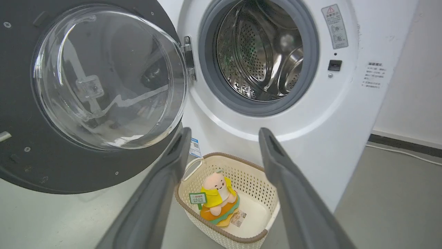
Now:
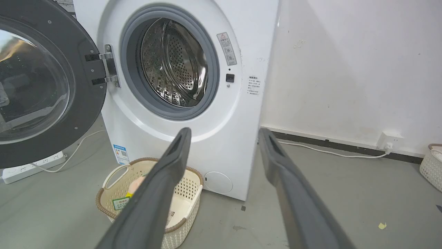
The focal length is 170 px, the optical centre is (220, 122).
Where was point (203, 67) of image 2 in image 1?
[279, 55]
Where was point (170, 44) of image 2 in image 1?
[243, 31]
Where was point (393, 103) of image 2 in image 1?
out of view
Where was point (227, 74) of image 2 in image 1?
[331, 61]
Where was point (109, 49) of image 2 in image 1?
[188, 41]
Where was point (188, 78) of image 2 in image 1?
[259, 68]
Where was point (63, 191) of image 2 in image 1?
[144, 175]
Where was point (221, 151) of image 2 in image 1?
[308, 156]
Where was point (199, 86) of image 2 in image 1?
[272, 77]
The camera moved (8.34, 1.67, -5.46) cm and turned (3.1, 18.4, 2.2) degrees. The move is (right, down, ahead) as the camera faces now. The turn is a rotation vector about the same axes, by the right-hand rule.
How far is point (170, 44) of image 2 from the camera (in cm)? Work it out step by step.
In image 1: (243, 31)
Lens distortion: small
Corrected for the turn = (243, 31) rotated by (-3.1, -18.4, -2.2) degrees = (185, 42)
Parallax in x = 185 - 170 = 15 px
Pixels from centre = 185 - 220 = -35 px
Depth = (focal length × move right - pixels from centre × move ahead) / parallax = (170 × 8.34 - (-35) × (-5.46)) / 15 = (1417.8 - 191.1) / 15 = 1226.7 / 15 = 81.8 cm
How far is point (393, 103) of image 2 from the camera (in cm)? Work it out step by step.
In image 1: out of view, so can't triangulate
Estimated depth ≈ 80.8 cm
